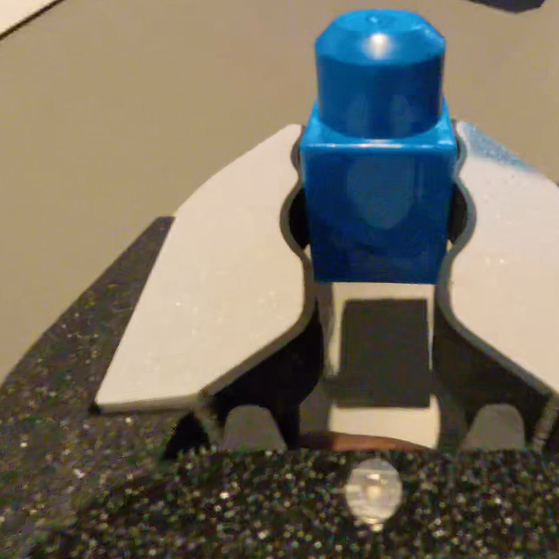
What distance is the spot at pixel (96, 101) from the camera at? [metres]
0.270 m
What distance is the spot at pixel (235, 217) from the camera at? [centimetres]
9.7 cm
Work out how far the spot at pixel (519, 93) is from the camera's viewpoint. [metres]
0.204 m
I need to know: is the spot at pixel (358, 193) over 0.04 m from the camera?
Yes
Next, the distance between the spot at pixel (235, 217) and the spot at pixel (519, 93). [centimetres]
18.3 cm
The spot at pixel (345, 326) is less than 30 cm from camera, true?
Yes
